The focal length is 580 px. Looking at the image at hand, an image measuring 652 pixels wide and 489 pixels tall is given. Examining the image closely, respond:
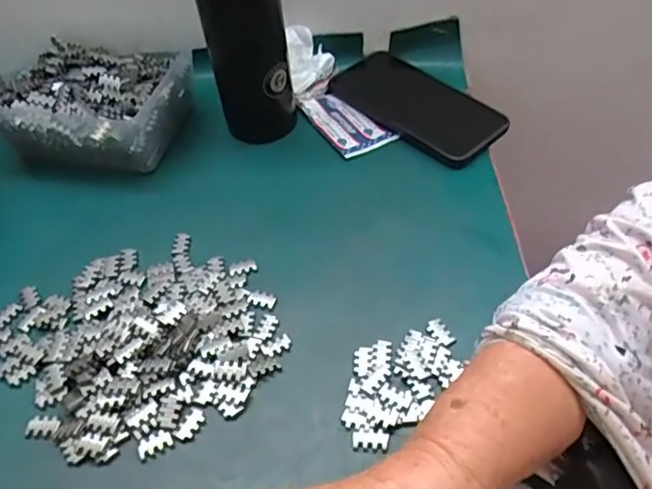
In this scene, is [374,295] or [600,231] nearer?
[600,231]

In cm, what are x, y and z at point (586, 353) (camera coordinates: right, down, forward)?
(11.8, 5.0, 25.8)

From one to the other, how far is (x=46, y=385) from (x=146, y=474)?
0.309 feet

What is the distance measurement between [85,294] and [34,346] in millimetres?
47

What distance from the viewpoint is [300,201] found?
1.568 feet

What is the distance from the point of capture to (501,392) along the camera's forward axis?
0.823 ft

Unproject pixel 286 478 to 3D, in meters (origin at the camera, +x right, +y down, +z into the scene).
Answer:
(-0.023, 0.133, 0.335)

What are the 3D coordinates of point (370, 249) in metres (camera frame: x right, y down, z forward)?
(0.034, 0.004, 0.442)

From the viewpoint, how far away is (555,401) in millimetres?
255

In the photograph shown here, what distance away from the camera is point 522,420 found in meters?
0.245

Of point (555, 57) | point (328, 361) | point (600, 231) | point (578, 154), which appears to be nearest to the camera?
point (600, 231)

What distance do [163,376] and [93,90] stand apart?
11.96 inches

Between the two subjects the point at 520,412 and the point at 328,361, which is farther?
the point at 328,361

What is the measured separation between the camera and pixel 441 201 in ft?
1.530

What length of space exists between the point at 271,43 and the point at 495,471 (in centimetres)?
36.5

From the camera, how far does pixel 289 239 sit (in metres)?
0.454

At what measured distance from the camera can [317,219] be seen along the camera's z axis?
1.526ft

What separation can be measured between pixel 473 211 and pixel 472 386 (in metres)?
0.221

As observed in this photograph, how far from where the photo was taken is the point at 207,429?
35.7 centimetres

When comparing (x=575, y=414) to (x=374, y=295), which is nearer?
(x=575, y=414)

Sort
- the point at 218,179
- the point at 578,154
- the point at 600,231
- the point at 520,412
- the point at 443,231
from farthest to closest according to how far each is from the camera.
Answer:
1. the point at 578,154
2. the point at 218,179
3. the point at 443,231
4. the point at 600,231
5. the point at 520,412

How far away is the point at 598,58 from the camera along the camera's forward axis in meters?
0.554

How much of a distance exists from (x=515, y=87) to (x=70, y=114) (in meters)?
0.445
